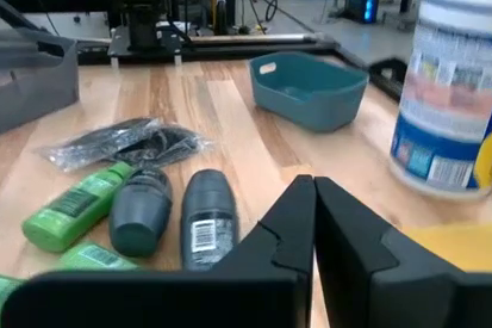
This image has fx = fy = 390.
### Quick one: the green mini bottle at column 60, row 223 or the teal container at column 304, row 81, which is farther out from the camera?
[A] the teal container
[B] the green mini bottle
[A] the teal container

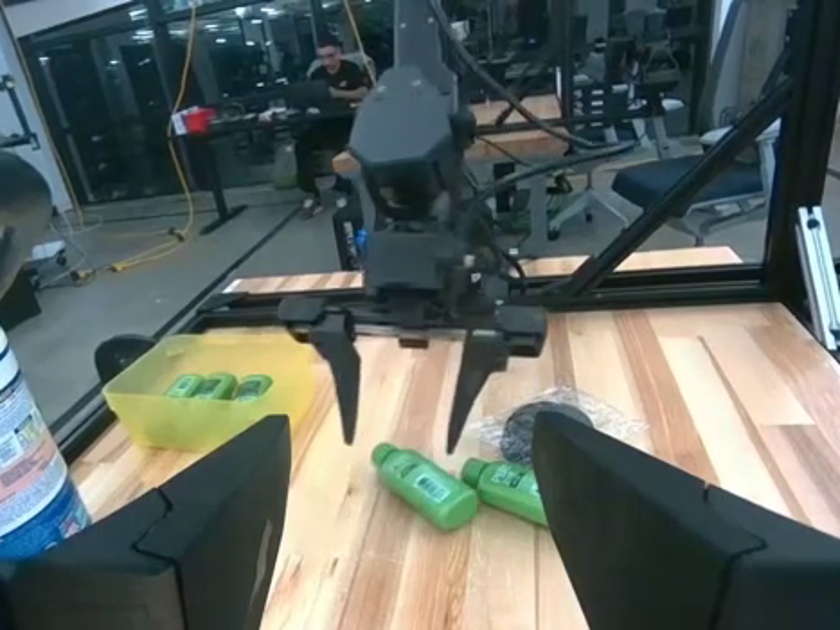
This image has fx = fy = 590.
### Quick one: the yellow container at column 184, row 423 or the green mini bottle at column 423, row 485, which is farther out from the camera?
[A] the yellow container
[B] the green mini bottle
[A] the yellow container

